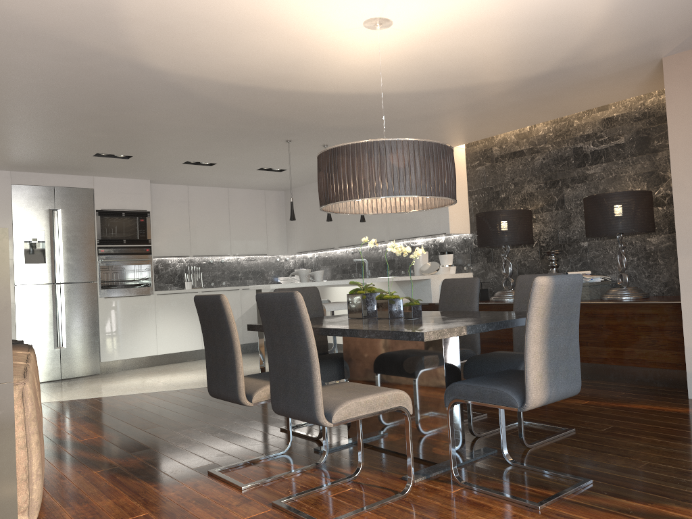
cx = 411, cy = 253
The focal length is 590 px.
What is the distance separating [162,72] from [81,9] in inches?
38.4

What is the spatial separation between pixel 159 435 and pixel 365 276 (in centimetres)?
474

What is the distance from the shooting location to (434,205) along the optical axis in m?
3.60

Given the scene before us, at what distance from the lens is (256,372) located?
22.3ft

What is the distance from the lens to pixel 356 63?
4.15 meters

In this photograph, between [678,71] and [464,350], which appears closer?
[464,350]

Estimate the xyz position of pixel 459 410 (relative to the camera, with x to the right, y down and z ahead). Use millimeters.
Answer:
(253, 821, 3109)

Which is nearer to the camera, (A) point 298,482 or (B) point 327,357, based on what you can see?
(A) point 298,482

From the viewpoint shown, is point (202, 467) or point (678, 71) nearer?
point (202, 467)

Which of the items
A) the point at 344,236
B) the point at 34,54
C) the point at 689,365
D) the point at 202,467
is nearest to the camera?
the point at 202,467

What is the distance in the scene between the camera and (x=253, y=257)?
9583 millimetres

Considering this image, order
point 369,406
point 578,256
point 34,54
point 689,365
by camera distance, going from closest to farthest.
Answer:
point 369,406 → point 34,54 → point 689,365 → point 578,256

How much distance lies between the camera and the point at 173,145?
6.19m

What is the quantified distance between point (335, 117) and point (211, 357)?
2.98 metres

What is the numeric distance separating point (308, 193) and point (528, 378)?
7.09 m

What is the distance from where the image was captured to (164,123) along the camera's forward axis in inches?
210

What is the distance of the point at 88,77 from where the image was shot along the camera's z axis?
13.5ft

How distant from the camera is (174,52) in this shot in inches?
148

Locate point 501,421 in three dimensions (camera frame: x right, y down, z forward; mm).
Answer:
(469, 872, 3089)

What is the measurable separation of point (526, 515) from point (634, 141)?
13.6ft

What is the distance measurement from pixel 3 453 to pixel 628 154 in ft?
17.1

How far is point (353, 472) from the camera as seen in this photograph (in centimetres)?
309

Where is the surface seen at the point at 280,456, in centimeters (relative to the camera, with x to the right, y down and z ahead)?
(-76, 118, 345)
